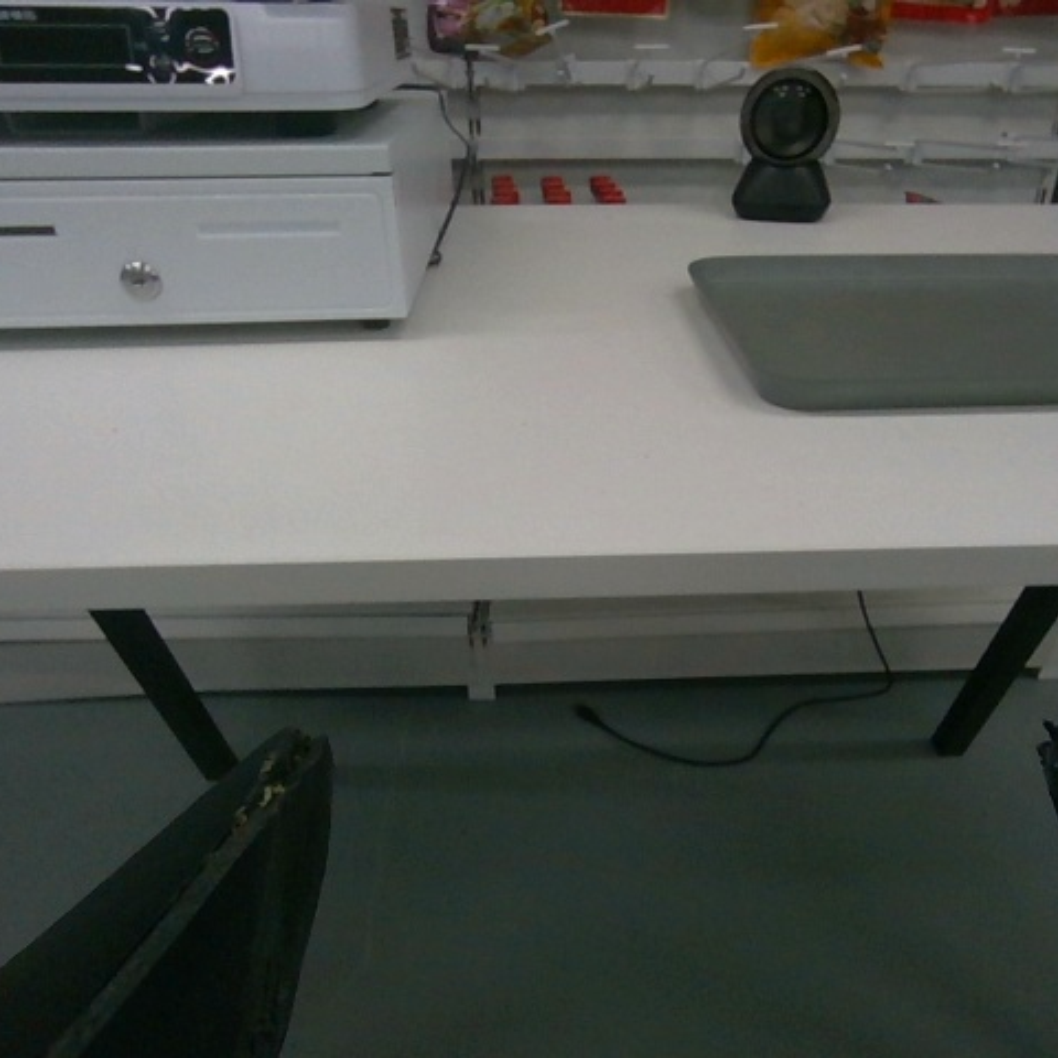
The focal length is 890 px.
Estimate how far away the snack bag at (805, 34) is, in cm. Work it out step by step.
Physical size: about 17.9 cm
Edge pixels: (757, 34), (884, 34)
Size in the image = 884 - 757 = 127 px
Distance = focal length * physical size / size in the image = 890 * 17.9 / 127 = 125.4 cm
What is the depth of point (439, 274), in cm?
69.2
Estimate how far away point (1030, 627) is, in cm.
107.3
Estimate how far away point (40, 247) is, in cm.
50.9
